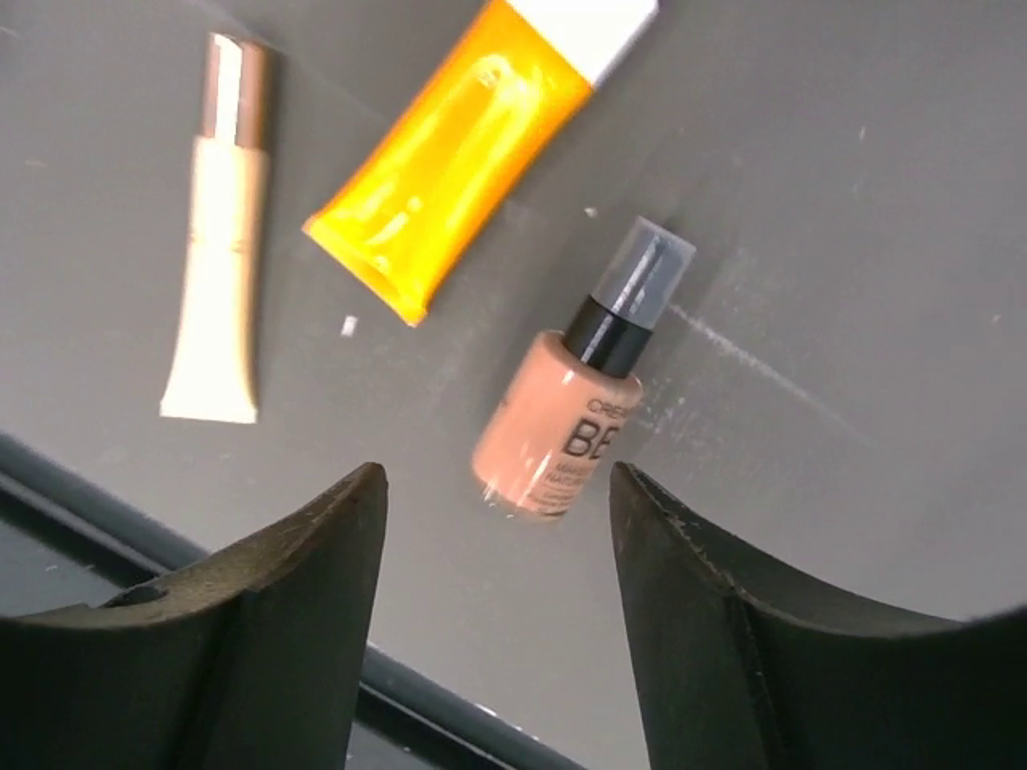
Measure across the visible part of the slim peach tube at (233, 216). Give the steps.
Actual size ≈ 12.5 cm
Edge pixels: (208, 418), (256, 45)
Size in the image = √((256 - 208)² + (418 - 45)²) = 376 px
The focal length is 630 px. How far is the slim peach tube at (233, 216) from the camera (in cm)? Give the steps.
Distance from the camera = focal length × actual size / size in the image = 630 × 12.5 / 376 = 20.9 cm
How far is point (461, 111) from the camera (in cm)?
17.5
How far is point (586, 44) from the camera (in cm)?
16.8
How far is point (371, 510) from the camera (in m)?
0.13
